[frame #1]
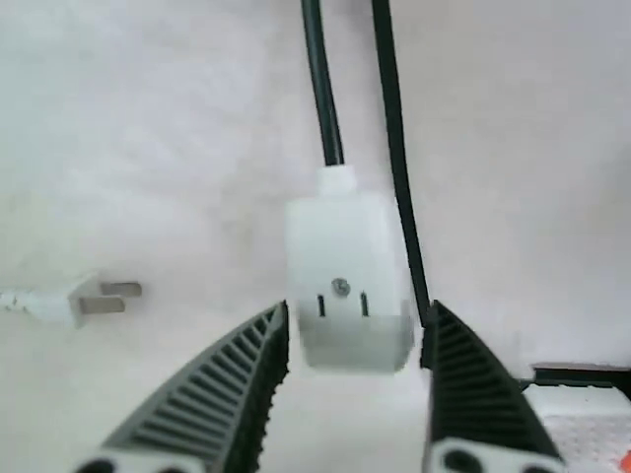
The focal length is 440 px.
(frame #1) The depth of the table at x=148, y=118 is fourteen centimetres.
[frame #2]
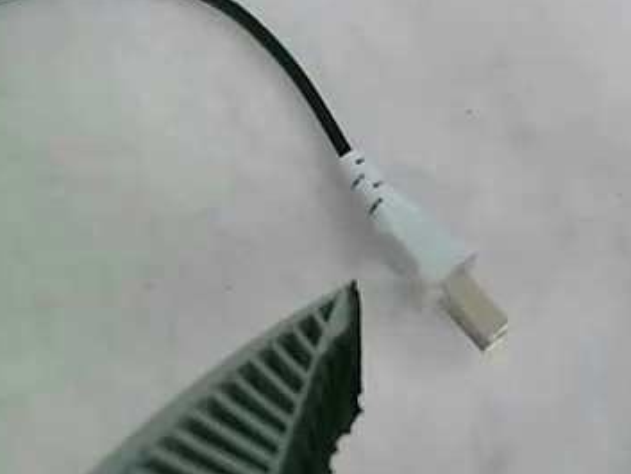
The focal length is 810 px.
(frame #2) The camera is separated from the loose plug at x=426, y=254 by seventeen centimetres.
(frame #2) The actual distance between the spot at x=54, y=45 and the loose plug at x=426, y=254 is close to eleven centimetres.
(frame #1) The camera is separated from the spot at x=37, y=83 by thirteen centimetres.
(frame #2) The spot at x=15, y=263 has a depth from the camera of twenty centimetres.
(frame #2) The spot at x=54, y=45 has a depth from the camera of twenty-one centimetres.
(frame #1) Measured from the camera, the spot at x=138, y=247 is seventeen centimetres away.
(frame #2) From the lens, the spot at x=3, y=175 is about twenty-one centimetres away.
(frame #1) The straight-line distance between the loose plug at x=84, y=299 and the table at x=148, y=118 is seven centimetres.
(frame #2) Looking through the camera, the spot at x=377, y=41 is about nineteen centimetres away.
